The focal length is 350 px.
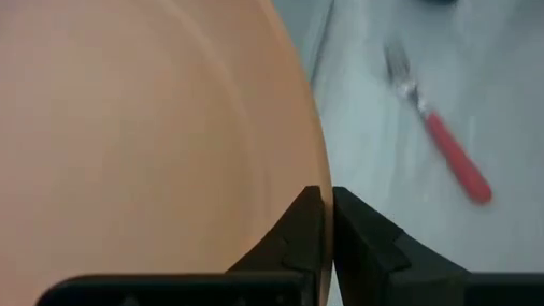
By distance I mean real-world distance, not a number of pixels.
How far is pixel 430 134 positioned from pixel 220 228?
0.304 meters

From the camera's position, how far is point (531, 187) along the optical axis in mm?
325

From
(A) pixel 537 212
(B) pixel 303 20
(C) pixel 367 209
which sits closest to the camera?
(C) pixel 367 209

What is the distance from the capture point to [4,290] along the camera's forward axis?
0.504 ft

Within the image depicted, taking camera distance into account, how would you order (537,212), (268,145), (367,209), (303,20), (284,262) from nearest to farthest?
(284,262)
(367,209)
(268,145)
(537,212)
(303,20)

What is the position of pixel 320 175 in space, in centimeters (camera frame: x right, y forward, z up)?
(1.4, 9.7, -0.6)

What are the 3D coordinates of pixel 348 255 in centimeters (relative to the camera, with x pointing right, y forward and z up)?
(1.8, 7.9, -2.3)

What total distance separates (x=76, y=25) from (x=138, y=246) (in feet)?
0.302

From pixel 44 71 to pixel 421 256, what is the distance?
0.512ft

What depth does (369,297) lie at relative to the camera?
0.216ft

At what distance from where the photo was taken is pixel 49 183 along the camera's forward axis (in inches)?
5.87

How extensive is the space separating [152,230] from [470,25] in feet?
1.573

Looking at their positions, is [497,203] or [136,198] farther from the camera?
[497,203]

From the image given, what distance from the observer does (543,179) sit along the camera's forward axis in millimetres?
328

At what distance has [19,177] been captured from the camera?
15.2 cm

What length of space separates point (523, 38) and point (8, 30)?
53.5 cm

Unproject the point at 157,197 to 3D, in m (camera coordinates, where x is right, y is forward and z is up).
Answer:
(-0.044, 0.137, -0.017)

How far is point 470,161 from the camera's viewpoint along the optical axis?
1.123ft

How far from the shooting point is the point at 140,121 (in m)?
0.138

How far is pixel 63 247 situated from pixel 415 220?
0.910ft

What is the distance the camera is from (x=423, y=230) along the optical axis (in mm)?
312

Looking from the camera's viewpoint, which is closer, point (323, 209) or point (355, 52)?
point (323, 209)
